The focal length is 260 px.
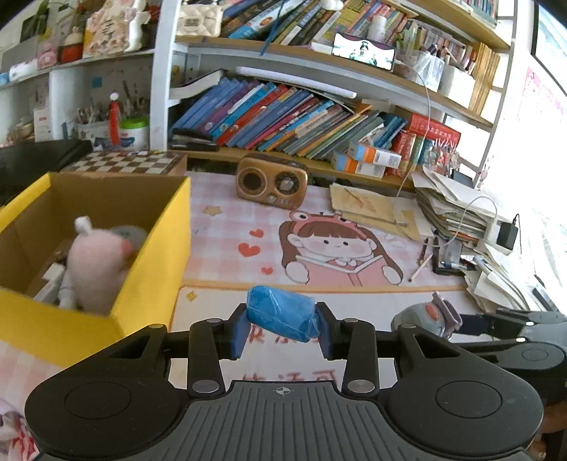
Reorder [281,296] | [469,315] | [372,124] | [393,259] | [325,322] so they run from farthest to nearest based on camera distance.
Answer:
[372,124] > [393,259] > [469,315] > [281,296] > [325,322]

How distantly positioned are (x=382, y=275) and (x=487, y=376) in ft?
1.211

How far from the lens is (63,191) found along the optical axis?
0.278 meters

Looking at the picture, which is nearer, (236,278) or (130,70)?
(236,278)

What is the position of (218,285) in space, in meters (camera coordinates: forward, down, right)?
(0.329, 0.052, -0.084)

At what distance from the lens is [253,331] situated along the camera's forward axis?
282mm

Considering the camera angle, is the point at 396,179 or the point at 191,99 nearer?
the point at 191,99

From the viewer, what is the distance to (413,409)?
0.047m

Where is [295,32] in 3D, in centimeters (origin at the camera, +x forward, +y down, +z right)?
(50.0, -52.7, 2.7)

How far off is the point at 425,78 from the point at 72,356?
81.0cm

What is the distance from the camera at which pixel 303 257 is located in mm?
407

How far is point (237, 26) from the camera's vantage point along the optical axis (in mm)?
462

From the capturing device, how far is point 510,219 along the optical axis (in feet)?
1.675

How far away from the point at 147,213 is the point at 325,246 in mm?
284

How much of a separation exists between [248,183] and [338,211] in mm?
196

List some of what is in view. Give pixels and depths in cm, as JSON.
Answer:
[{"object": "blue wrapped packet", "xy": [282, 317], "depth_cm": 13.1}]

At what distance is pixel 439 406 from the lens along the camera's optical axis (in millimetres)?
46

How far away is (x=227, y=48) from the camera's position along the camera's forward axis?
0.491 meters
